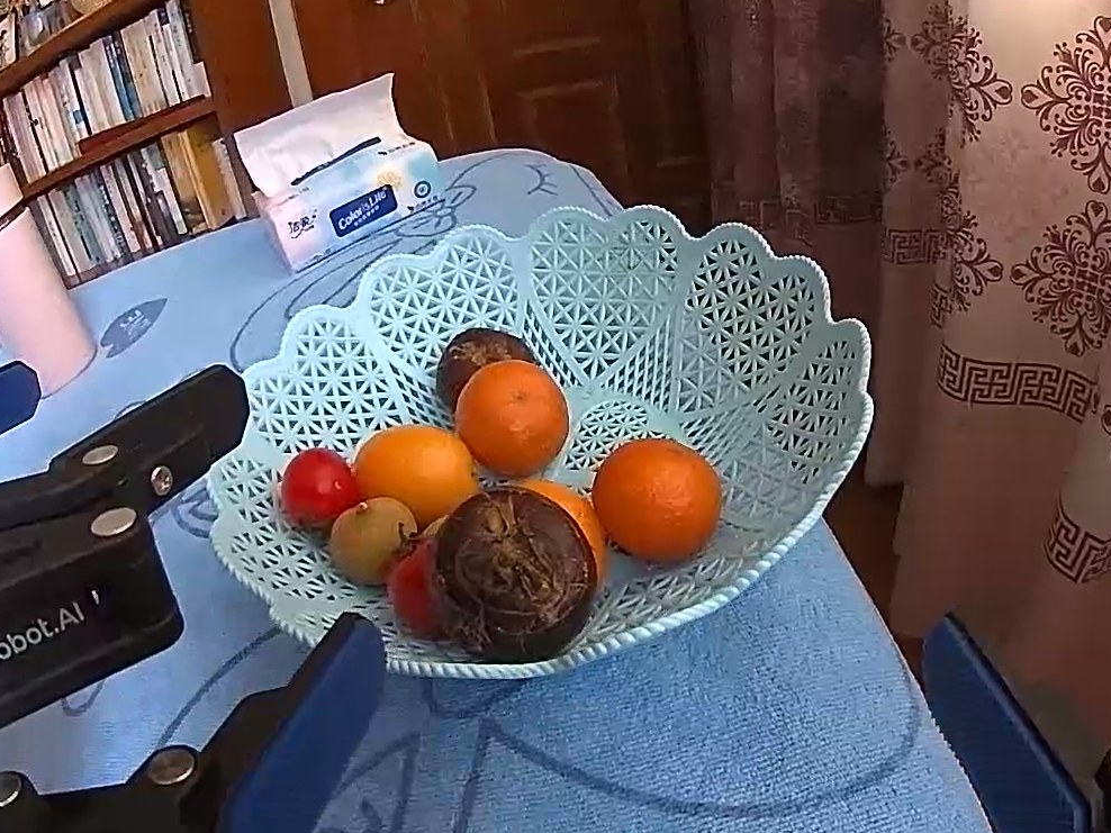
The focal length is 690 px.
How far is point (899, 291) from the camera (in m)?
0.88
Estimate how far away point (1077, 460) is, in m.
0.42
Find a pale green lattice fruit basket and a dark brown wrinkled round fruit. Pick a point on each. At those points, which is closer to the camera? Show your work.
Pale green lattice fruit basket: pixel (708, 344), depth ≈ 26.7 cm
Dark brown wrinkled round fruit: pixel (515, 577), depth ≈ 15.1 cm
Depths: 15.1 < 26.7
Closer: dark brown wrinkled round fruit
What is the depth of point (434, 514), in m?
0.21
